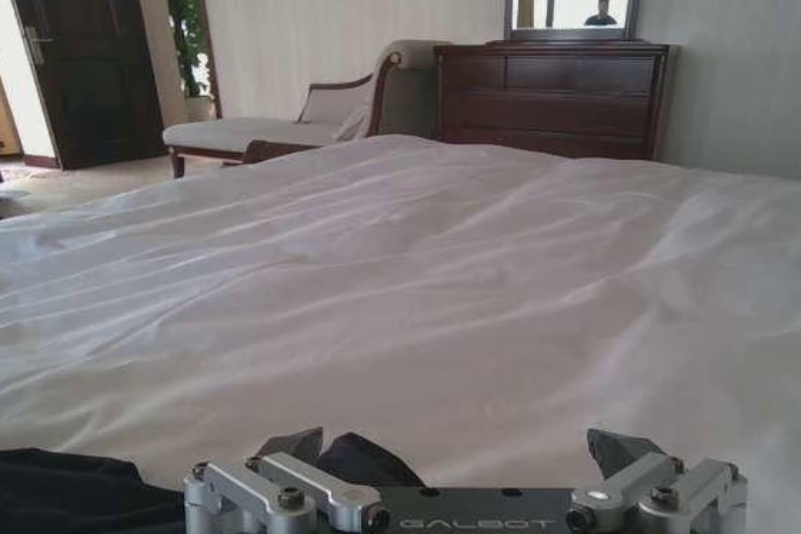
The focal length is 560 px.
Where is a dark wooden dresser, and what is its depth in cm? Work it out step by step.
Position in the image: (558, 99)
Opposite edges: (439, 99), (663, 99)
Span in the image = 663 − 439 = 224 px
Real span ≈ 109.9 cm
Depth = focal length × real span / span in the image = 560 × 109.9 / 224 = 274.8 cm
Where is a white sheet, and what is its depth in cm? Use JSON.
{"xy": [463, 306], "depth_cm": 55.3}
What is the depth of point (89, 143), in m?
4.154
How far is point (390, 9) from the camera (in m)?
3.337
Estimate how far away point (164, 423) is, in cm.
39.1
